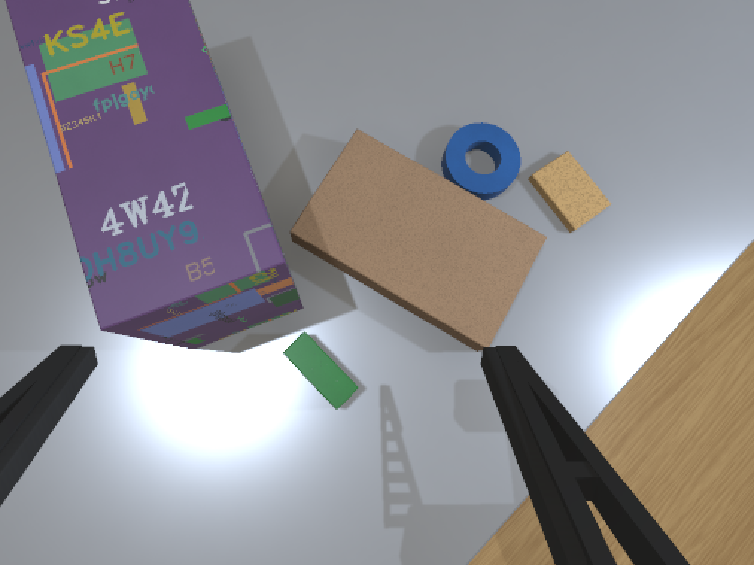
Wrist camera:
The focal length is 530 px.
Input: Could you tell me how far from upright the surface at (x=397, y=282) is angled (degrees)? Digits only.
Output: 89
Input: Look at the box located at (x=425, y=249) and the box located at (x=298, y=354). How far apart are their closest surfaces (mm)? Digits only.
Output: 62
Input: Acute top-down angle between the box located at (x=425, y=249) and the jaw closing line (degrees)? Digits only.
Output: 31
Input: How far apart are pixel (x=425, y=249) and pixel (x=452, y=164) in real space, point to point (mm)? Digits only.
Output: 87
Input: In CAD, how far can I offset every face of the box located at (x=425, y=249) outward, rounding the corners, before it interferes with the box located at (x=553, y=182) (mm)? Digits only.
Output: 36
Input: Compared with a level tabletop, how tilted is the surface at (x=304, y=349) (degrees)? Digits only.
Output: 0
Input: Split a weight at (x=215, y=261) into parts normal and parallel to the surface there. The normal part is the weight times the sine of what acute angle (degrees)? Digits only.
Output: 90
